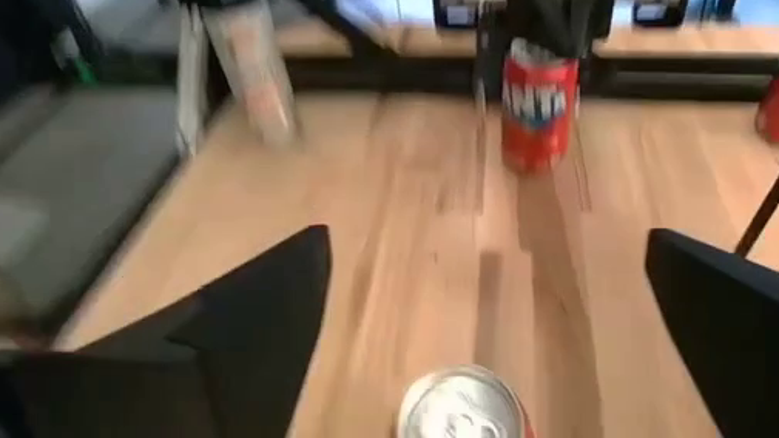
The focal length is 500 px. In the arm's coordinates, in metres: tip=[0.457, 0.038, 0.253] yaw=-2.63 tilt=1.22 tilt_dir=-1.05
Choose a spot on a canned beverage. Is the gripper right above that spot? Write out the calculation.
Canned beverage: pixel (460, 401)
Where the gripper would land: below the picture
Gap right in the picture: about -0.011 m
Gap up in the picture: about 0.026 m
Picture right, in the arm's axes = (cos(yaw), sin(yaw)) = (cos(-2.63), sin(-2.63)) = (-0.872, -0.490)
Picture up, in the arm's axes = (-sin(yaw), cos(yaw)) = (0.490, -0.872)
Move = gap right * picture right + gap up * picture up = -0.011 * (-0.872, -0.490) + 0.026 * (0.490, -0.872) = (0.022, -0.017) m
Target = tip + move = (0.457, 0.038) + (0.022, -0.017) = (0.479, 0.021) m
Distance to move = sqrt(0.022^2 + (-0.017)^2) = 0.028 m
Lined up (within 0.02 m)? 0.028 >= 0.02, so no
